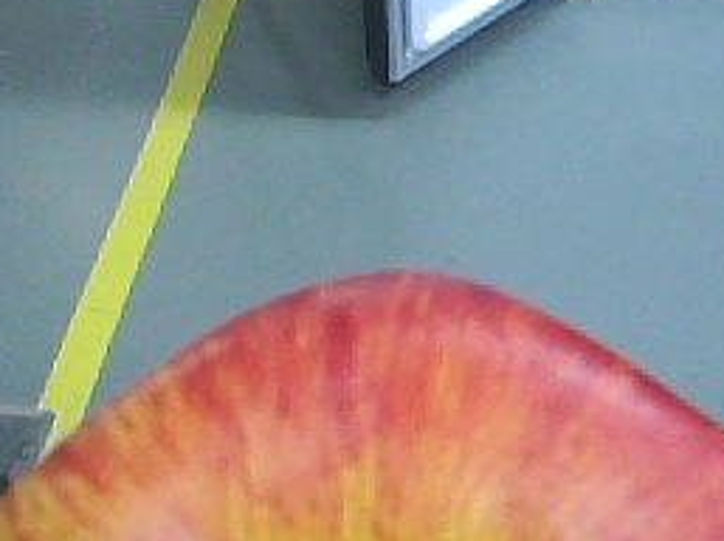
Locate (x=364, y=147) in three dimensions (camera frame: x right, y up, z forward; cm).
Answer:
(0.3, 15.8, 179.1)

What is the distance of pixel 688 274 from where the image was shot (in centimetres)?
159.7

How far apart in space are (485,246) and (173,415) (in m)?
1.564

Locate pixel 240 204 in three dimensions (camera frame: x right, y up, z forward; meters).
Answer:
(-0.151, 0.082, 1.732)

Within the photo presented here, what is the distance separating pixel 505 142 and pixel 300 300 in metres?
1.691

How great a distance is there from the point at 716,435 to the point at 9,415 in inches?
58.66

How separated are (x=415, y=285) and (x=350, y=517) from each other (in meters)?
0.020

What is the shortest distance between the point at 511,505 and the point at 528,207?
1616mm

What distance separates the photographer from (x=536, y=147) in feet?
5.803

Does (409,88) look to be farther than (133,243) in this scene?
Yes

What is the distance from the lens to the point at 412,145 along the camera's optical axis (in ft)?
5.870

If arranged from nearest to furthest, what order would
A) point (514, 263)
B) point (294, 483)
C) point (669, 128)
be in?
1. point (294, 483)
2. point (514, 263)
3. point (669, 128)

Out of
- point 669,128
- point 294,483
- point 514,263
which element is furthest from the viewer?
point 669,128

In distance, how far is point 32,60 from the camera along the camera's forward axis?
1.977m

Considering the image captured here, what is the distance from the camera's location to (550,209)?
5.531 feet

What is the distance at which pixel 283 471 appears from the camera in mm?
92

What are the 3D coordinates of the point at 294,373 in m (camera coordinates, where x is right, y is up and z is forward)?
(-0.005, -0.007, 0.096)

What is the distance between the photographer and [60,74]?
76.80 inches

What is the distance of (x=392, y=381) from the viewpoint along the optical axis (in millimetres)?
95

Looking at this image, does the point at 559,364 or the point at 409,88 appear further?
the point at 409,88

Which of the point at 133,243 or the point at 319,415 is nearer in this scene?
the point at 319,415

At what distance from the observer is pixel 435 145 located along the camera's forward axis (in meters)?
1.786

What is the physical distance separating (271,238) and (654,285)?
0.459m
